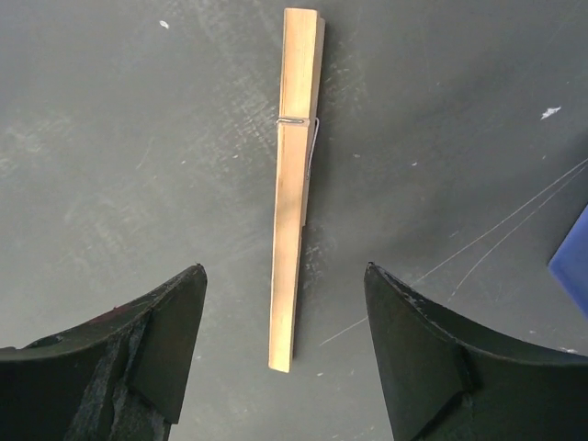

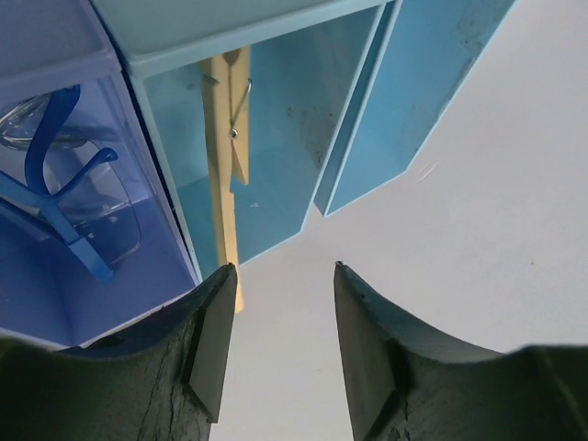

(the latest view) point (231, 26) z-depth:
8 cm
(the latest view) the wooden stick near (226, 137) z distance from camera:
15 cm
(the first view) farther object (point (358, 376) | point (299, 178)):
point (358, 376)
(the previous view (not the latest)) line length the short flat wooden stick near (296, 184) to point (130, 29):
10 cm
